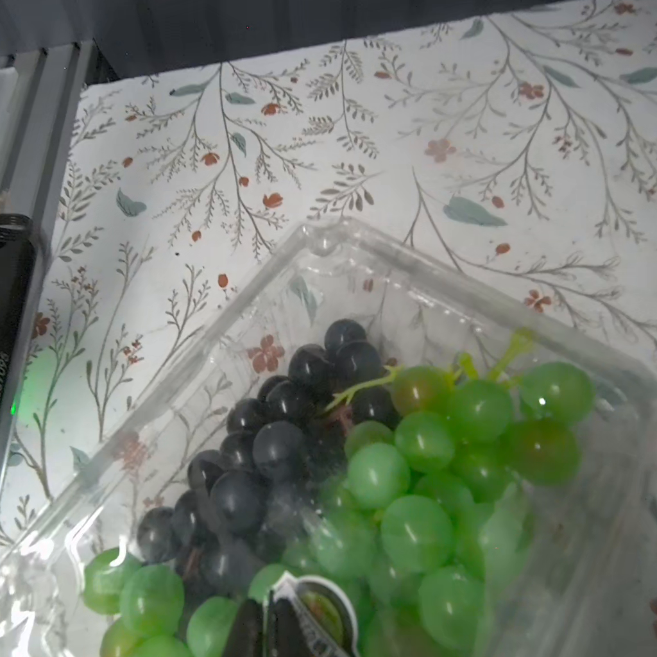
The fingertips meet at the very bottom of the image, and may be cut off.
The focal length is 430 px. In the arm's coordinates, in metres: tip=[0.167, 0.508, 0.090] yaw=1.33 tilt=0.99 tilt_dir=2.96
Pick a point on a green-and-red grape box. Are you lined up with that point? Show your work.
Green-and-red grape box: at (388, 437)
Spot straight below the gripper: (290, 632)
Gap right in the image ≈ 0.036 m
Gap up in the image ≈ 0.051 m
Image right, in the arm's axes = (cos(yaw), sin(yaw)) = (cos(1.33), sin(1.33)) = (0.238, 0.971)
Image up, in the arm's axes = (-sin(yaw), cos(yaw)) = (-0.971, 0.238)
Move = gap right * image right + gap up * image up = 0.036 * (0.238, 0.971) + 0.051 * (-0.971, 0.238) = (-0.041, 0.047) m
Goal = tip + move = (0.167, 0.508) + (-0.041, 0.047) = (0.126, 0.555) m
Distance to move = sqrt((-0.041)^2 + 0.047^2) = 0.062 m
Lined up (within 0.02 m)? 0.062 >= 0.02, so no
